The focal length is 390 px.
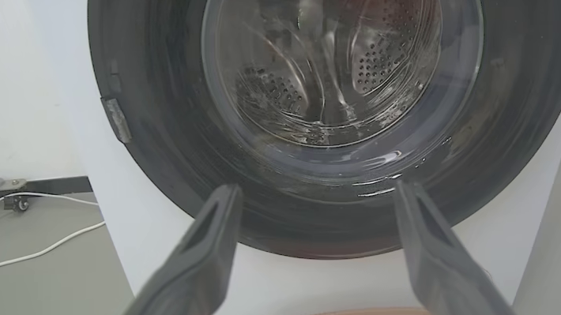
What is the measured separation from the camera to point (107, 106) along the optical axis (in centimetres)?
40.2

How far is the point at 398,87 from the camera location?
0.481 m

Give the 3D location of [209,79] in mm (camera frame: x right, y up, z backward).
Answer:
(-77, 86, -445)

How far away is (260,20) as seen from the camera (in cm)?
43.0

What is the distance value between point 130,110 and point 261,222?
0.617 feet

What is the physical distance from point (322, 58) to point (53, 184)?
1008 mm

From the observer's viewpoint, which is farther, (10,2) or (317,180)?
(10,2)

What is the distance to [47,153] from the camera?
3.701 feet

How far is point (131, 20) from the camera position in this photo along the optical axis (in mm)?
376

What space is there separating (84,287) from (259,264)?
0.496 metres

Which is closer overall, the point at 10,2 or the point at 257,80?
the point at 257,80

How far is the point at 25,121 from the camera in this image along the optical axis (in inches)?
42.45

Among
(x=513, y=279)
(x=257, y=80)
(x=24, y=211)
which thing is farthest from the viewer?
(x=24, y=211)

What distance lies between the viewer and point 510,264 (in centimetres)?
57.7

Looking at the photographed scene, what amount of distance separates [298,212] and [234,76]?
0.581 ft

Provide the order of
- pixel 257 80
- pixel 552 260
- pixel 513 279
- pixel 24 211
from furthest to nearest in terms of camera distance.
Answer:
pixel 24 211 → pixel 552 260 → pixel 513 279 → pixel 257 80

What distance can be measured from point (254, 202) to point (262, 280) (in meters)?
0.162

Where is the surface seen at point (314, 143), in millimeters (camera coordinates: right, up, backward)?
(45, 18, -510)

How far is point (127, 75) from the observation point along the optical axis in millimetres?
393

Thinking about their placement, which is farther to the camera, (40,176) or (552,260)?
(40,176)

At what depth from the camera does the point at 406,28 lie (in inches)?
17.44

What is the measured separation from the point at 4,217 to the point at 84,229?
0.268 meters

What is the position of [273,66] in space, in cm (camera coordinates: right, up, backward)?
(-0.8, 10.6, -46.1)
